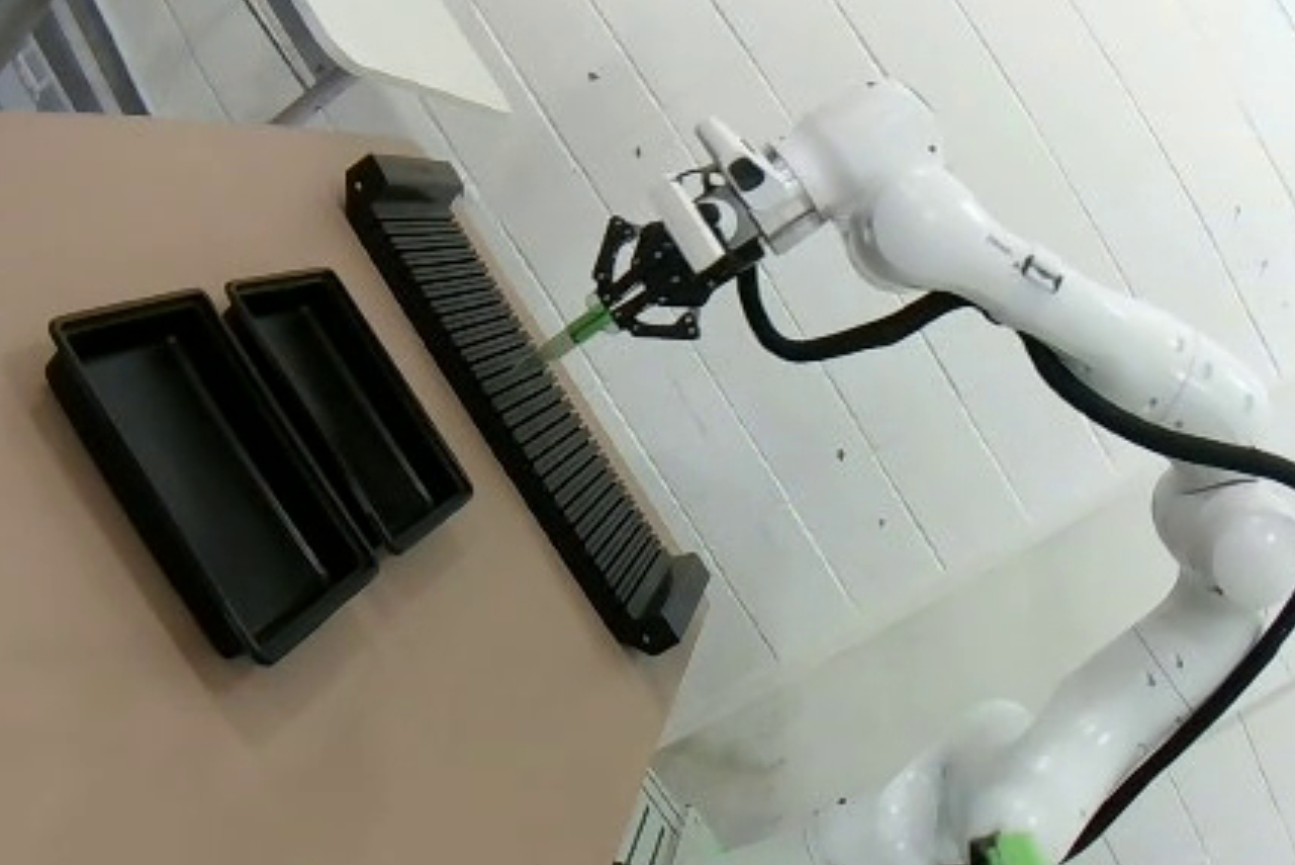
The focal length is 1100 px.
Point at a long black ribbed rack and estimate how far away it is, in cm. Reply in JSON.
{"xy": [644, 587], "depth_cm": 93.0}
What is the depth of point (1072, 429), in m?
1.913
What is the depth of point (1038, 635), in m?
1.967
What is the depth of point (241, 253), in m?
0.654
